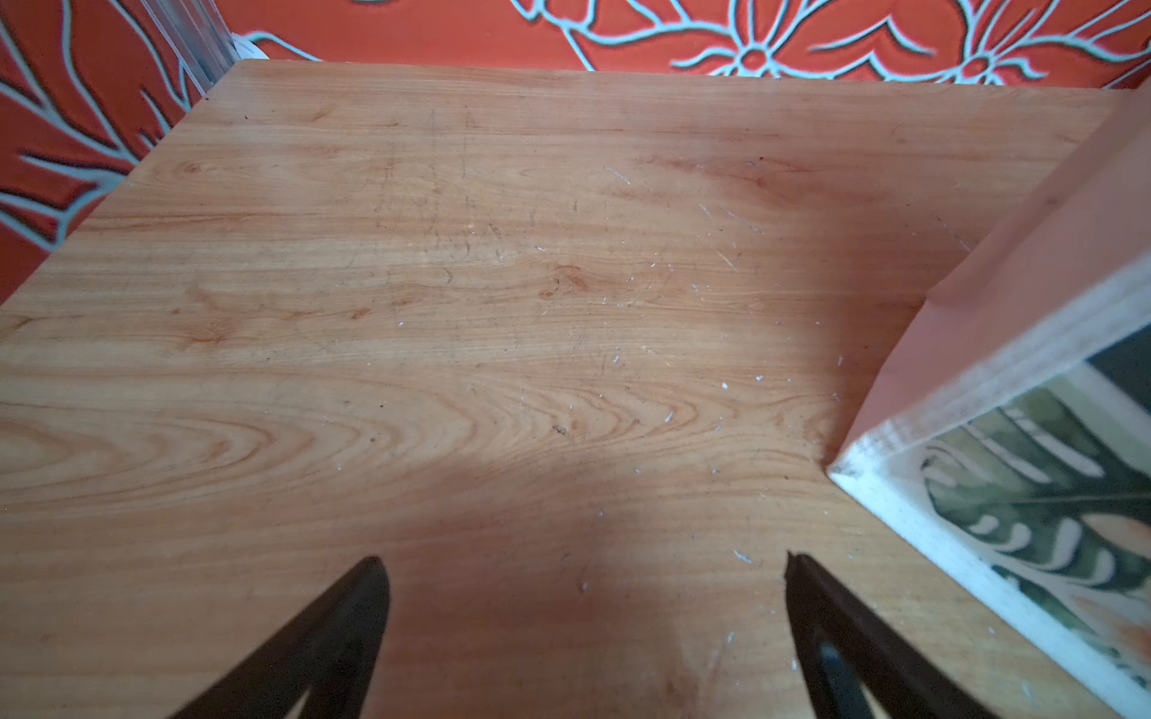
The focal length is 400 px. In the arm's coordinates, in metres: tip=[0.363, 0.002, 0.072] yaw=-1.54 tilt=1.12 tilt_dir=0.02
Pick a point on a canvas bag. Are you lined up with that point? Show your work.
Canvas bag: at (997, 450)
Where the gripper would land if lowered vertically: (577, 607)
Error right in the image ≈ 0.129 m
Error up in the image ≈ 0.034 m
Image right, in the arm's axes = (cos(yaw), sin(yaw)) = (cos(-1.54), sin(-1.54)) = (0.031, -1.000)
Image up, in the arm's axes = (-sin(yaw), cos(yaw)) = (1.000, 0.031)
Move = error right × image right + error up × image up = 0.129 × (0.031, -1.000) + 0.034 × (1.000, 0.031) = (0.038, -0.128) m
New position = tip + move = (0.363, 0.002) + (0.038, -0.128) = (0.401, -0.126) m
Distance to move = √(0.038² + (-0.128)²) = 0.134 m
Lined up (within 0.02 m)? 0.134 ≥ 0.02, so no
